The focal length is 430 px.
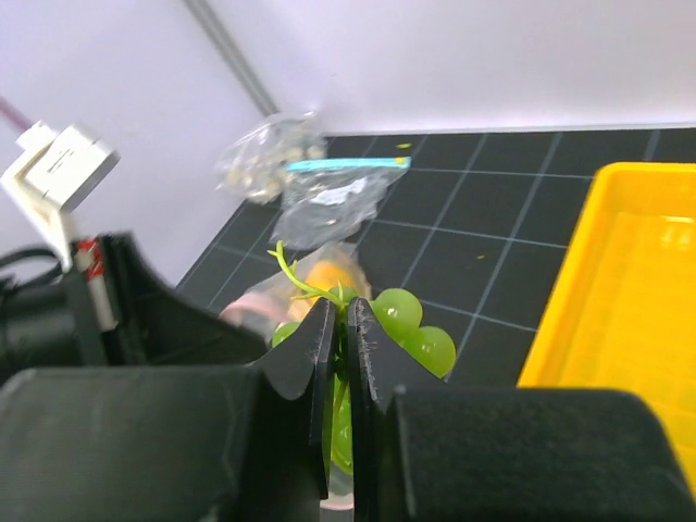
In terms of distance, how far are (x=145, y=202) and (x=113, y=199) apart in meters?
0.053

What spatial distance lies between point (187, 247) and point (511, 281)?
2.010 feet

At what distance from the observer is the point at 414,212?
1.974ft

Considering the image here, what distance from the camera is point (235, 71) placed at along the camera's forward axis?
830 millimetres

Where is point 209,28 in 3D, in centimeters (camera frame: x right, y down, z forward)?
(-25.5, -42.2, 76.8)

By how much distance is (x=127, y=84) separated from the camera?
0.697 meters

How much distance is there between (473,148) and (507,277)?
0.244 meters

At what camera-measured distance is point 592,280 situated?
0.418 metres

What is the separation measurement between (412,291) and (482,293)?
0.276ft

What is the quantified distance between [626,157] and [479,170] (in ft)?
0.578

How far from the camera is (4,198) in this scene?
60.3cm

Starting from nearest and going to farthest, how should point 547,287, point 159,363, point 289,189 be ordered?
1. point 159,363
2. point 547,287
3. point 289,189

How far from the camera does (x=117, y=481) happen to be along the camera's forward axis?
3.4cm

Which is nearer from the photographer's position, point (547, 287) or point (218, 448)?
point (218, 448)

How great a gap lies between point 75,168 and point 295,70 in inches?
25.16

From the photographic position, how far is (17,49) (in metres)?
0.587

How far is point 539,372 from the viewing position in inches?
13.29

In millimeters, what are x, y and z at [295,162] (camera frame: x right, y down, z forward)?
(-96, -173, 755)

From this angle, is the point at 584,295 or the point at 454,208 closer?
the point at 584,295

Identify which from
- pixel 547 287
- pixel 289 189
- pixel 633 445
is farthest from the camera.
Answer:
pixel 289 189

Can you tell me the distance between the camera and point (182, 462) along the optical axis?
3.4 cm

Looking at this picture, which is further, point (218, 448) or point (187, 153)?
point (187, 153)

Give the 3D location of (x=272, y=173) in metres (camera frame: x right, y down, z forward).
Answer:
(-0.134, -0.151, 0.741)
